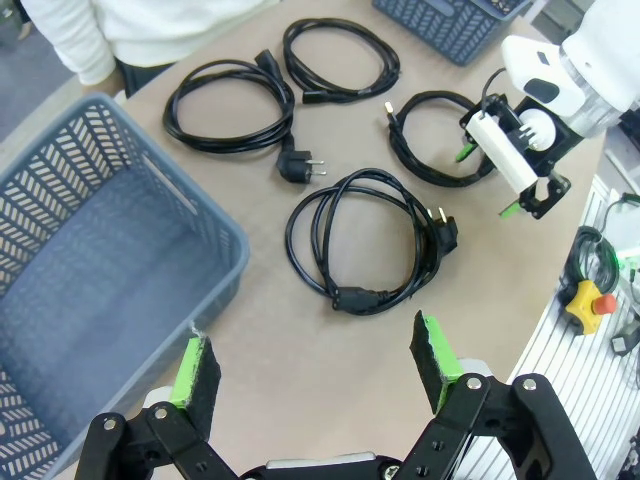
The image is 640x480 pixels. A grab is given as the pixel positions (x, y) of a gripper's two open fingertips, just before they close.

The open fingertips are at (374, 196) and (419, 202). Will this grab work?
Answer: No

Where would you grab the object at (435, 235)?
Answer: [[397, 269], [422, 298]]

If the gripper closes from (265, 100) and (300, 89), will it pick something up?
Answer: Yes

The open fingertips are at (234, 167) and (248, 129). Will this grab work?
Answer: Yes

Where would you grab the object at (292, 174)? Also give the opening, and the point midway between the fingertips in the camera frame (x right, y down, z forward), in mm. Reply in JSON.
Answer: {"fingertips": [[246, 128], [259, 163]], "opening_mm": 51, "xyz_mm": [-81, -116, 406]}

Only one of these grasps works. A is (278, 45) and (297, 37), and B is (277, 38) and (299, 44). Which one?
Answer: B

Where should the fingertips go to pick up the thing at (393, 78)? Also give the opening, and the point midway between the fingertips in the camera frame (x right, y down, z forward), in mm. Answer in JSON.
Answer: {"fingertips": [[375, 69], [404, 79]], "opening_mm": 45, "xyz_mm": [98, -248, 480]}

